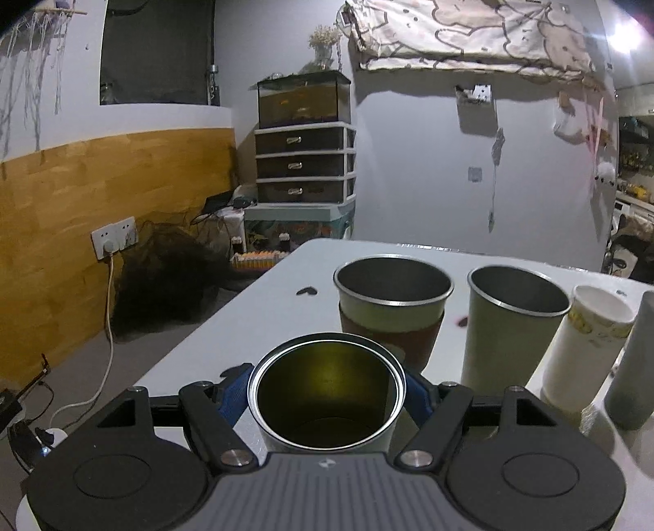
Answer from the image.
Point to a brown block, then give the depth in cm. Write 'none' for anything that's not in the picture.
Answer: none
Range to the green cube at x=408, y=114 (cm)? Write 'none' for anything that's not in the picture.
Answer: none
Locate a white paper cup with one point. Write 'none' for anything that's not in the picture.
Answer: x=585, y=347
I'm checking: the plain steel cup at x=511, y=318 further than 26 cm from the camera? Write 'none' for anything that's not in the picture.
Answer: no
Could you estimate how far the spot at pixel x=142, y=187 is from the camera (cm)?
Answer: approx. 80.0 cm
